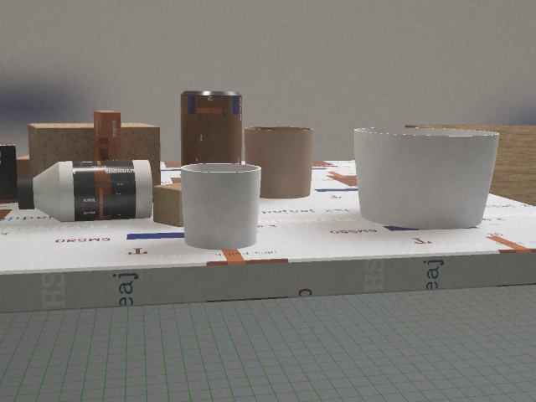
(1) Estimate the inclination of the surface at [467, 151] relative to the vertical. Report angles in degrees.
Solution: 4
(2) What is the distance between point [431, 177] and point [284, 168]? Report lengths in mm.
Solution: 207
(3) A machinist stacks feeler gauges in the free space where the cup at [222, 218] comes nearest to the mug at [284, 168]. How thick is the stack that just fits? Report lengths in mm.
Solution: 185
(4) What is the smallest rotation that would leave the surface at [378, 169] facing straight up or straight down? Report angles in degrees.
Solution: 84
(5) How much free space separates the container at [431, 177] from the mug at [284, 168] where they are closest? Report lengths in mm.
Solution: 86
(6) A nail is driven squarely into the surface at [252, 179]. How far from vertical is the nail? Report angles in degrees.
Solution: 88
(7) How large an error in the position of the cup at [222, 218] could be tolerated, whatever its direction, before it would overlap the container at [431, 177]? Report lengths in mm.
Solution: 124
